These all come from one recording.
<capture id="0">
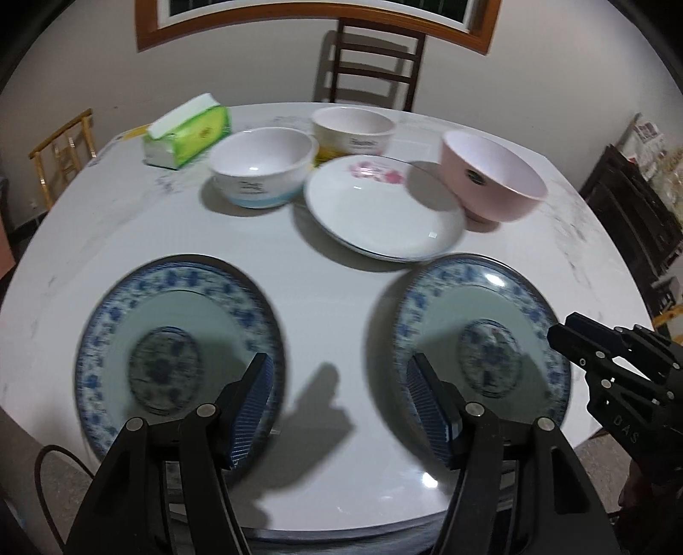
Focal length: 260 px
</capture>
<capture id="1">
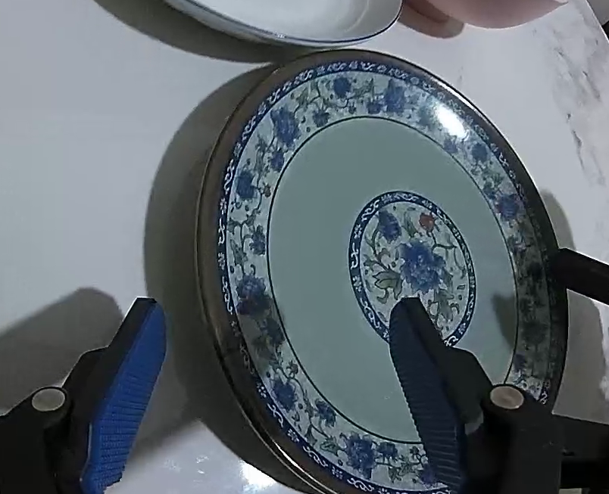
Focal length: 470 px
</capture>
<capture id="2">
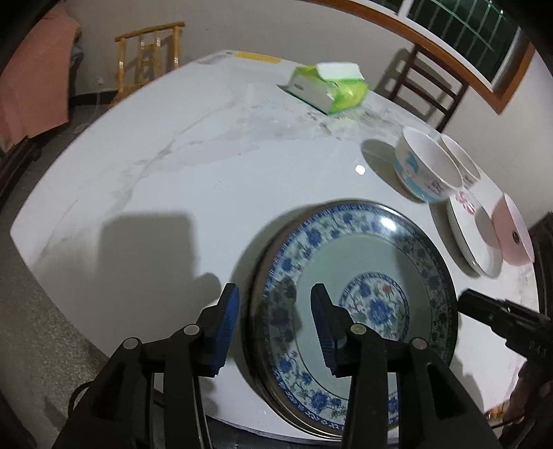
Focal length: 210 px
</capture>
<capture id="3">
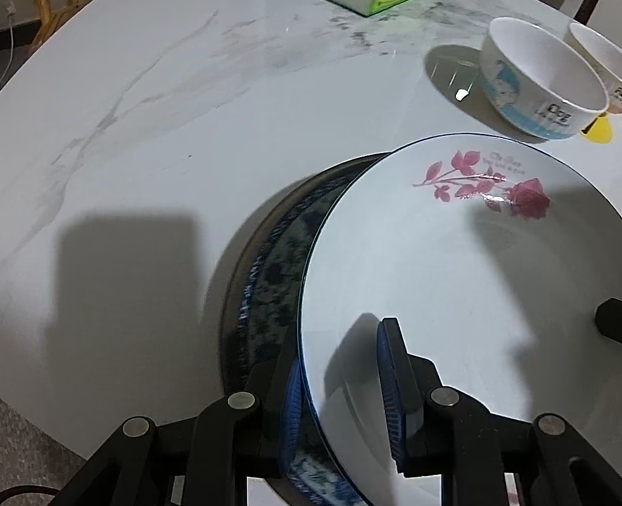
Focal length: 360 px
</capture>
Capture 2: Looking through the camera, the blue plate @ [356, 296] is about 157 mm away.
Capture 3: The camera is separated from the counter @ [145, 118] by 223 mm.
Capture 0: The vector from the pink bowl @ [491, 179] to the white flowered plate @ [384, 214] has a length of 125 mm.
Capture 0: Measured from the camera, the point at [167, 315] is 185 mm away.
